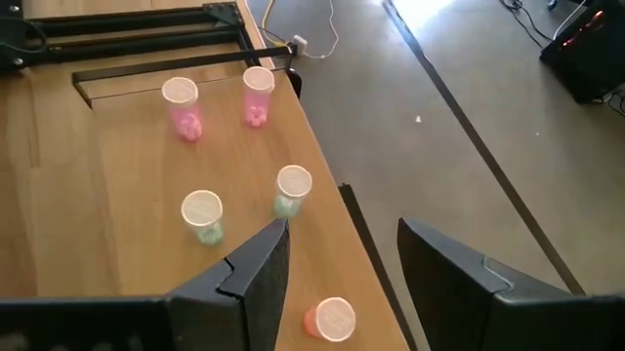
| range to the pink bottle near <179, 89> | 0.250 meters |
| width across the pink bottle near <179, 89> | 0.025 meters |
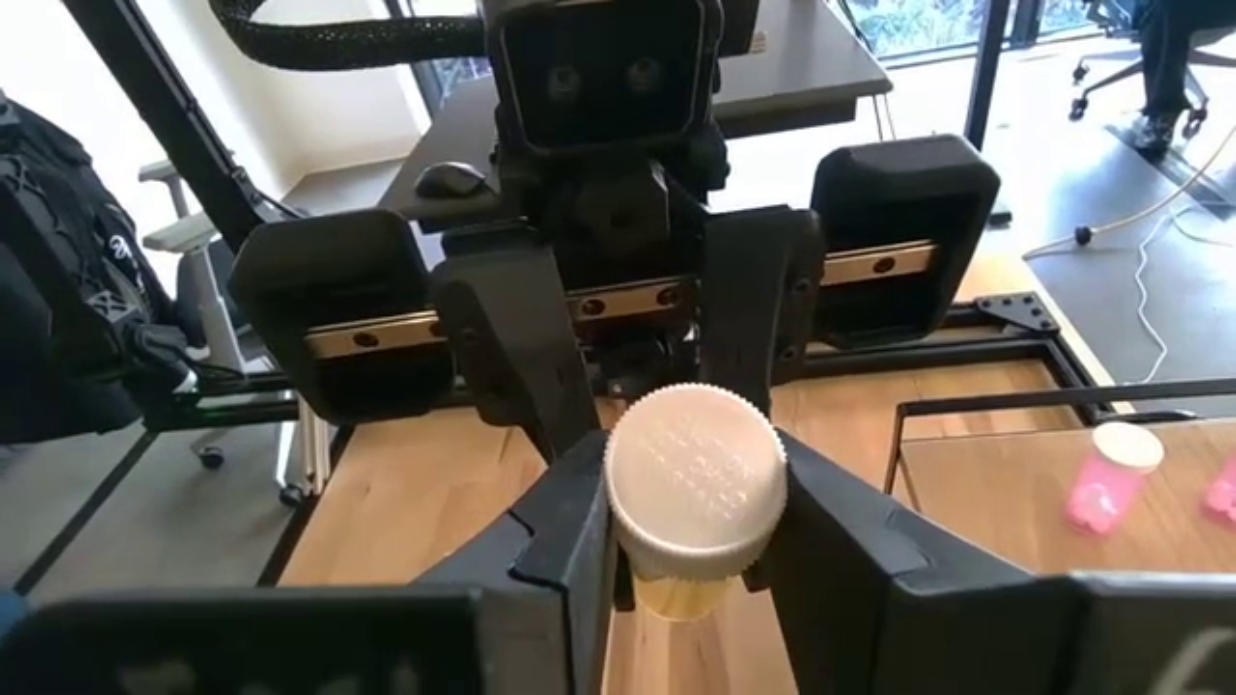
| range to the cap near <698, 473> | 0.088 meters |
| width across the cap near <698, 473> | 0.025 meters |
